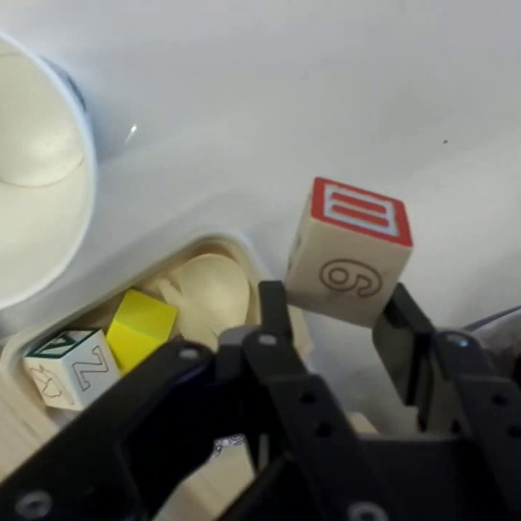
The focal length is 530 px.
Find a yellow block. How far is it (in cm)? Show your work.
Location: (141, 328)
Endpoints: (120, 369), (155, 299)
Apparent size = √((155 - 120)² + (369 - 299)²) = 78 px
Physical size ≈ 4.2 cm
Depth = focal length × physical size / apparent size = 530 × 4.2 / 78 = 28.5 cm
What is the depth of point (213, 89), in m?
0.258
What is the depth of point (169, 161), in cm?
26.9
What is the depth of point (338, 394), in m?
0.338
